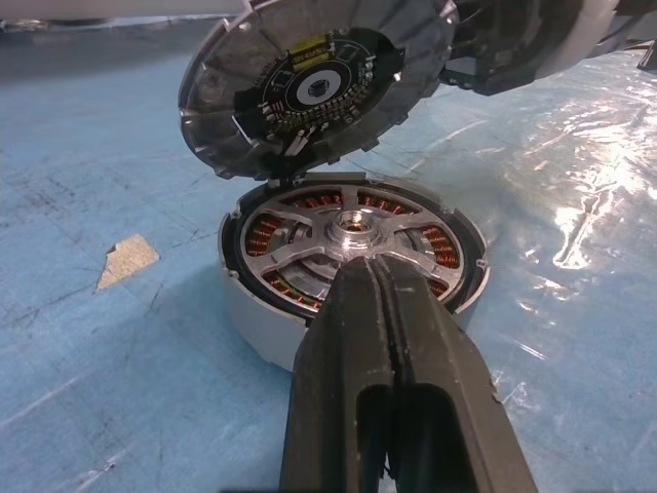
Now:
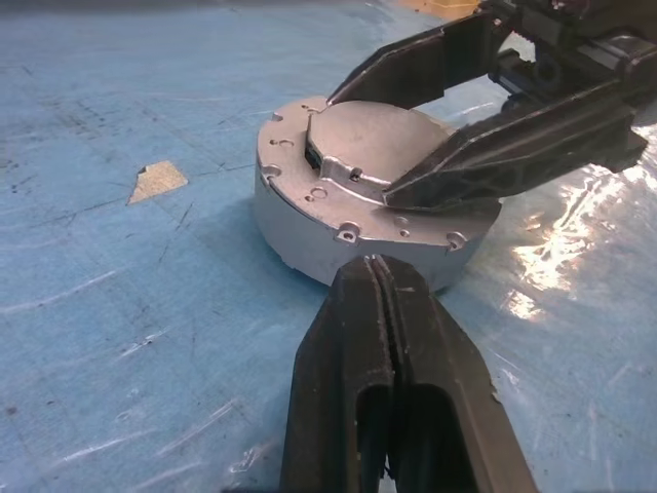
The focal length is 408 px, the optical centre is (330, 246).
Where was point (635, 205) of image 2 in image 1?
[640, 224]
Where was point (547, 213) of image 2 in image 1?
[544, 246]
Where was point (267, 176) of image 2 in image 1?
moved
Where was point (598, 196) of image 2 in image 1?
[599, 217]
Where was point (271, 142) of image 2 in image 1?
moved
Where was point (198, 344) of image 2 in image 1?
[166, 461]
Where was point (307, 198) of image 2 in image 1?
moved
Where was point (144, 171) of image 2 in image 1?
[113, 249]
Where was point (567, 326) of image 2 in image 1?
[577, 384]
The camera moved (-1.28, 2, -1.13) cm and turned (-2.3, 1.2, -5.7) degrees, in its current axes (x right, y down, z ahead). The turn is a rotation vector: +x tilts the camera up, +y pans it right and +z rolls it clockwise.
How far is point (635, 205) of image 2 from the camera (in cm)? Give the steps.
Match in image 1: (640, 224)
Lens distortion: small
Corrected for the turn = (640, 224) rotated by (2.3, -1.2, 5.7) degrees = (629, 238)
Shift in y = 238 - 205 = 33 px
Pixels from centre = 238 - 246 = -8 px
Depth = (focal length * move down - pixels from centre * move ahead) / shift = (408 * 2 - (-8) * (-1.13)) / 33 = (816 - 9.04) / 33 = 806.96 / 33 = 24.5 cm
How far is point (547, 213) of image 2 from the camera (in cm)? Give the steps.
Match in image 1: (544, 246)
Lens distortion: small
Corrected for the turn = (544, 246) rotated by (2.3, -1.2, 5.7) degrees = (533, 250)
Shift in y = 250 - 213 = 37 px
Pixels from centre = 250 - 246 = 4 px
Depth = (focal length * move down - pixels from centre * move ahead) / shift = (408 * 2 - 4 * (-1.13)) / 37 = (816 - (-4.52)) / 37 = 820.52 / 37 = 22.2 cm
